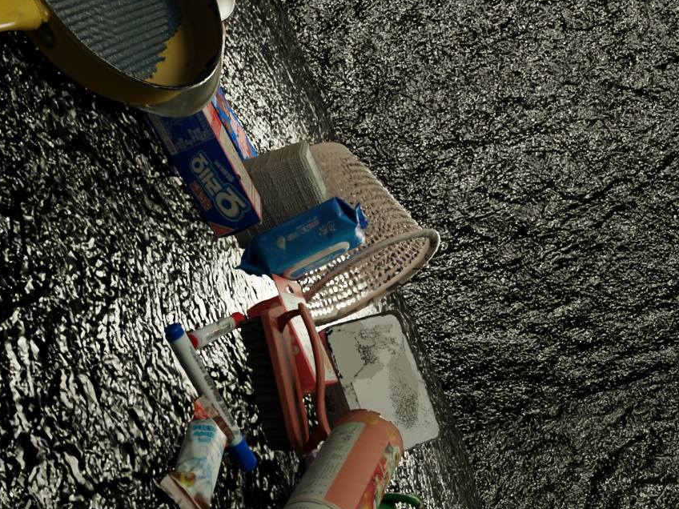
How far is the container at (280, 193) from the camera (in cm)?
88.6
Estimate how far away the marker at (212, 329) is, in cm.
66.1
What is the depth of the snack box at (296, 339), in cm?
81.2
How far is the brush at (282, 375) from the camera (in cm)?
71.1
